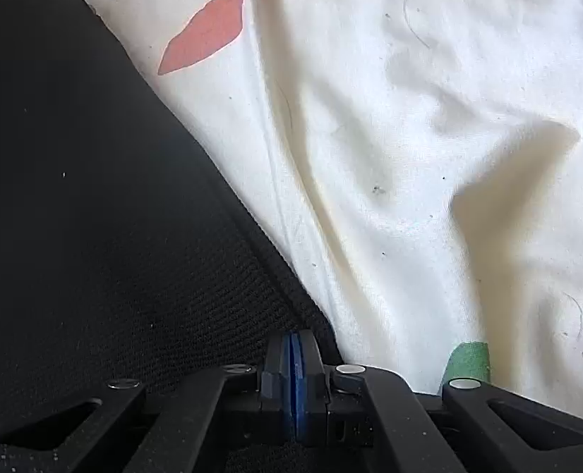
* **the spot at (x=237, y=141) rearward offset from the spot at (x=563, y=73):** 3.9 centimetres.
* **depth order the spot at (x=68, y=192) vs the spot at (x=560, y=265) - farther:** The spot at (x=68, y=192).
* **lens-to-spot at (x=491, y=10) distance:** 20.4 centimetres.
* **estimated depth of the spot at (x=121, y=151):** 21.7 centimetres.
